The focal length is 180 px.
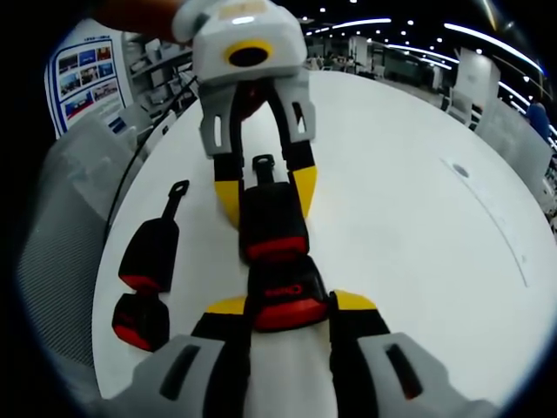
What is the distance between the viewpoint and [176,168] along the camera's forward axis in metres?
0.259

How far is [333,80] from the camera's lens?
2.578ft

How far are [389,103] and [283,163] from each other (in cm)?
55.4

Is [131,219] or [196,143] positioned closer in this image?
[131,219]

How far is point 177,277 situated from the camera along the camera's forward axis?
13.8 cm

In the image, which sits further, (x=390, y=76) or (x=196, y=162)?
(x=390, y=76)

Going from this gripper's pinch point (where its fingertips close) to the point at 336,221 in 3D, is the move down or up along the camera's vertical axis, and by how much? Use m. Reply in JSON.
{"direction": "up", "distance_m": 0.055}

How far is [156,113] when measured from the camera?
1698 mm

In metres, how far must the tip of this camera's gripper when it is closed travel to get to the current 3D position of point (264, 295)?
0.030

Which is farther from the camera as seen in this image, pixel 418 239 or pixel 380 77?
pixel 380 77

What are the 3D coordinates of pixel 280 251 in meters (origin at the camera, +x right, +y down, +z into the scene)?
(-0.003, 0.026, 0.127)

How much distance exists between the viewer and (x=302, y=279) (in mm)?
111

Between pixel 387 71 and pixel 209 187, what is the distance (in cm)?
608.2

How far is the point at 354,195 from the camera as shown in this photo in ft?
0.623

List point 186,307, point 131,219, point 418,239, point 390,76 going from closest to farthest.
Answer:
point 186,307
point 418,239
point 131,219
point 390,76

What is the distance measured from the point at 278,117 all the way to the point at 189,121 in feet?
1.471

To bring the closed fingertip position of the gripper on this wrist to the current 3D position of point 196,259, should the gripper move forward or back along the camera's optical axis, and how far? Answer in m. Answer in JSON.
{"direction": "forward", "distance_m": 0.024}

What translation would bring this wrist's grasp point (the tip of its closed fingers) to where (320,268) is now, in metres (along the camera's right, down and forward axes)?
(0.024, -0.019, 0.014)

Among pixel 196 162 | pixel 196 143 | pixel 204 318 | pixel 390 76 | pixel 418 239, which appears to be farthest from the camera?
pixel 390 76

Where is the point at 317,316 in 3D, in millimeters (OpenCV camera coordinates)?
(20, 62, 99)

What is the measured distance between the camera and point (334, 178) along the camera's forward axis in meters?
0.210

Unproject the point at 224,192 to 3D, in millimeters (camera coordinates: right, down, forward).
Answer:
(-51, -18, 148)

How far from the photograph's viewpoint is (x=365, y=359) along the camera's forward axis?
0.141 feet

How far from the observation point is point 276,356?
0.097m

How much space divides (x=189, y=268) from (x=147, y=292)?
0.152ft

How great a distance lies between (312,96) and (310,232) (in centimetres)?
52.1

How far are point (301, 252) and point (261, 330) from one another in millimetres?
64
